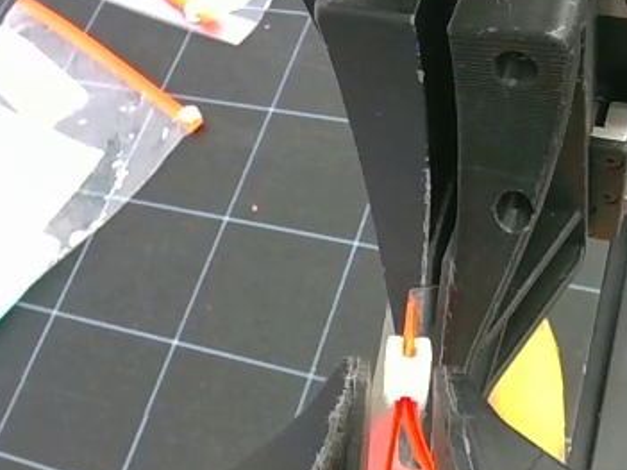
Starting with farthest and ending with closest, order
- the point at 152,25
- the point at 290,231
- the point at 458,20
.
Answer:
1. the point at 152,25
2. the point at 290,231
3. the point at 458,20

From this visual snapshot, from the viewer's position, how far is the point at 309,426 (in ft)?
0.337

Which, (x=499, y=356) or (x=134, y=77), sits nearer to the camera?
(x=499, y=356)

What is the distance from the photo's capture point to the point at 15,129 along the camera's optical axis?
0.663 metres

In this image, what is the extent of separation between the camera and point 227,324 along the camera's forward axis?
20.38 inches

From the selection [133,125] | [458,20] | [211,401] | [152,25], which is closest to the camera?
[458,20]

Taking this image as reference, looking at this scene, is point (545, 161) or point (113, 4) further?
point (113, 4)

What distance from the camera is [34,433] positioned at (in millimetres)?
521

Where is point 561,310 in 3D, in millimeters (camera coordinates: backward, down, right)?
(-452, 50, 166)

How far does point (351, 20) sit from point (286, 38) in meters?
0.519

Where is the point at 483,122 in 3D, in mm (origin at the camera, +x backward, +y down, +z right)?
(-129, -21, 32)

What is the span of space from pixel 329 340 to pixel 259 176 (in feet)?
0.505

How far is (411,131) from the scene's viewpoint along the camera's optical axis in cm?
14.2

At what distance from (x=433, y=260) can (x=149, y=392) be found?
394 mm

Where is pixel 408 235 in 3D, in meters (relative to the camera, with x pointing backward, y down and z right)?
(-0.157, 0.000, 0.021)

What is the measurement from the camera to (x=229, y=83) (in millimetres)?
625

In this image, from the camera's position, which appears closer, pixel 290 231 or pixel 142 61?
pixel 290 231

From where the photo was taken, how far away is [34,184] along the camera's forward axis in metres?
0.626

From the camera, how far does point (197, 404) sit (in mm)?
495

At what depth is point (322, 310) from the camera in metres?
0.502

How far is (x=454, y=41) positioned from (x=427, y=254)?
0.170 ft

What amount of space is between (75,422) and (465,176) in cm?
45.0

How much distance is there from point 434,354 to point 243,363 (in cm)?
35.4
